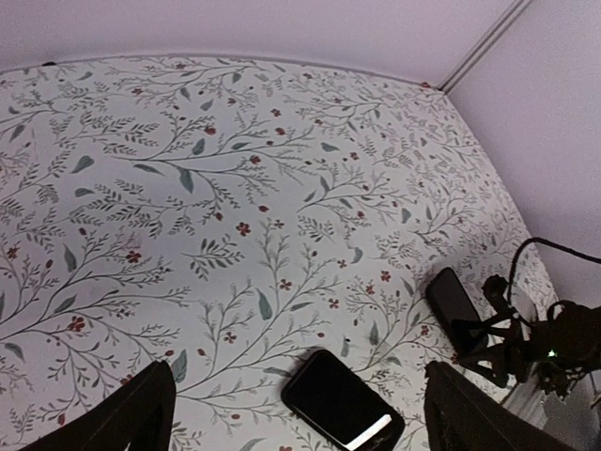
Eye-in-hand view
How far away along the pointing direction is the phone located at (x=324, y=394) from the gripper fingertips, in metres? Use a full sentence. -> The approach depth from the fingertips to the phone located at (x=324, y=394) is about 0.130 m.
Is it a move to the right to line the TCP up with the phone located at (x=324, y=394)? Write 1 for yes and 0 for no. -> 1
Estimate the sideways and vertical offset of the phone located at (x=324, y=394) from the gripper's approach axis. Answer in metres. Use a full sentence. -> The in-plane displacement from the gripper axis to the phone located at (x=324, y=394) amounts to 0.027 m to the right and 0.202 m down.
